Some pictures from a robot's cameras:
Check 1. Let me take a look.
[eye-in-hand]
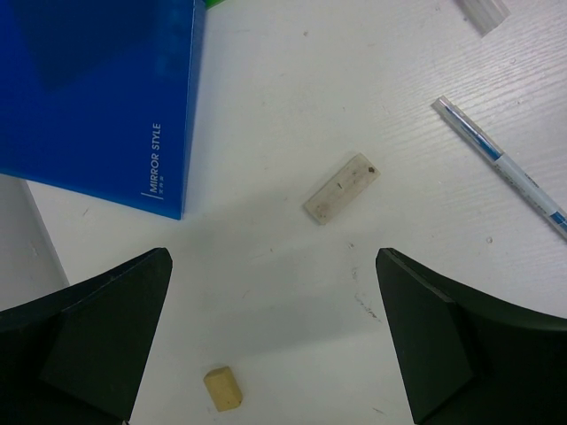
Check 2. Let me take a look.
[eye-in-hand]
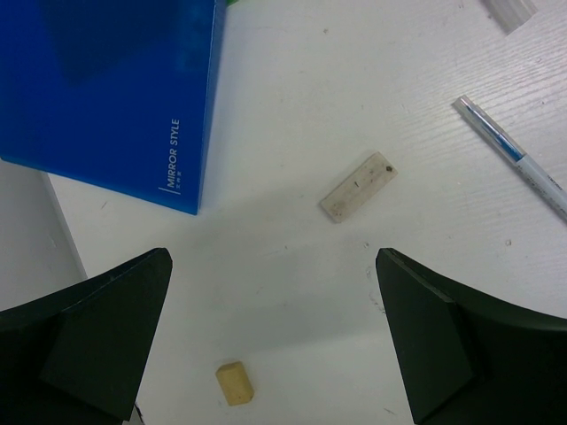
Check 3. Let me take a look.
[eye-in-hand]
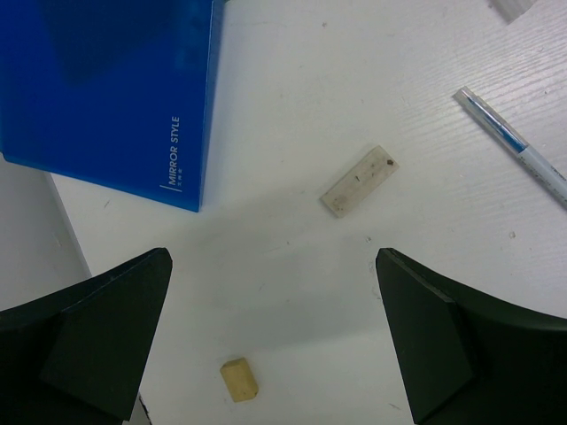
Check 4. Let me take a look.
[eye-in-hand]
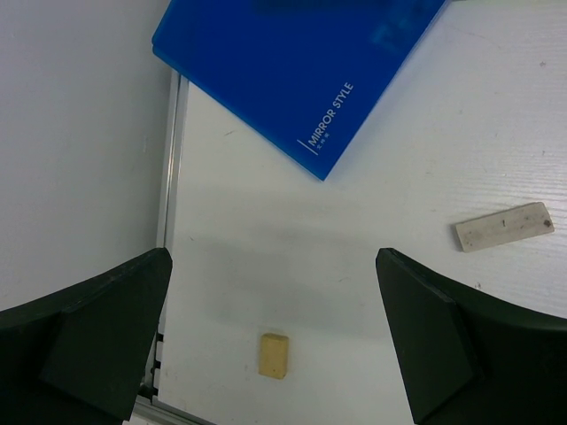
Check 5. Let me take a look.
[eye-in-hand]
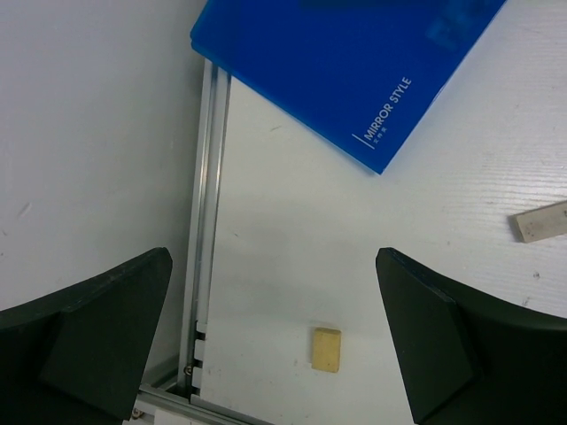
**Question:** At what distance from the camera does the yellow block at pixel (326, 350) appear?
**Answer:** 28.3 centimeters

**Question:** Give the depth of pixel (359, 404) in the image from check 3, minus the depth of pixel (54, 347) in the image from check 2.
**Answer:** 20.0 centimeters

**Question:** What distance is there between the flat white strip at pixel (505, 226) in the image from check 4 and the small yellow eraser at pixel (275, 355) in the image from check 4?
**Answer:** 19.4 centimeters

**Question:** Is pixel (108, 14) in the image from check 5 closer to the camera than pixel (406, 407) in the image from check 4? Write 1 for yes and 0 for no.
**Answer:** 0

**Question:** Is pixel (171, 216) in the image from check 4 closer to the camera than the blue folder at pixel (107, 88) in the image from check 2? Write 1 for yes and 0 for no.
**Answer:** 0

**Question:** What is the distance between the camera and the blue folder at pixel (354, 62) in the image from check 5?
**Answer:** 27.5 centimeters

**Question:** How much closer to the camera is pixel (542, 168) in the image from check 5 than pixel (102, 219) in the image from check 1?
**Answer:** 6.2 centimeters

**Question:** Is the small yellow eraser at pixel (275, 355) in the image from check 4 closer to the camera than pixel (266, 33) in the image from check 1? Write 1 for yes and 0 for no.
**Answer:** 0

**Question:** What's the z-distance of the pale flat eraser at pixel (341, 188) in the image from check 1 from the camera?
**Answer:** 23.9 centimeters

